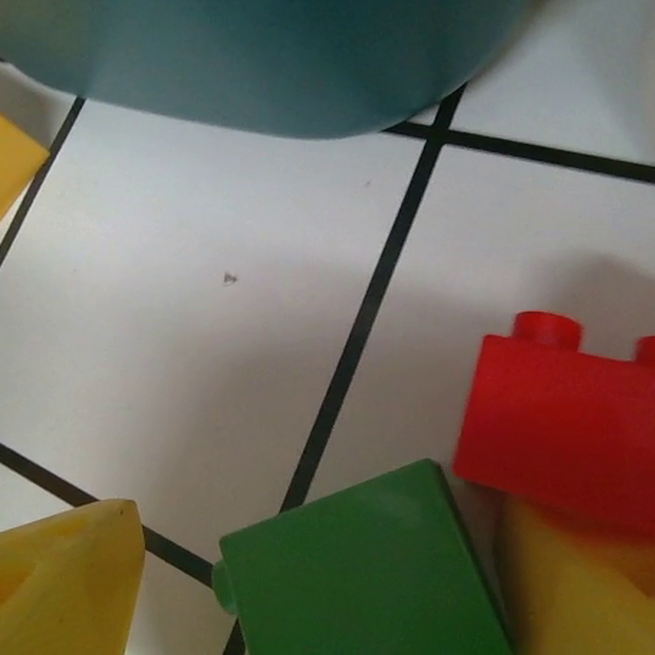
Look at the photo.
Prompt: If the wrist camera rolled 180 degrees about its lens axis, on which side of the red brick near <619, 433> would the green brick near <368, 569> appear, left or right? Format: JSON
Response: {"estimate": "right"}

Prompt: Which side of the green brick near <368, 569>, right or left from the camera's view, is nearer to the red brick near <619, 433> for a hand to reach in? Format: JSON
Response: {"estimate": "right"}

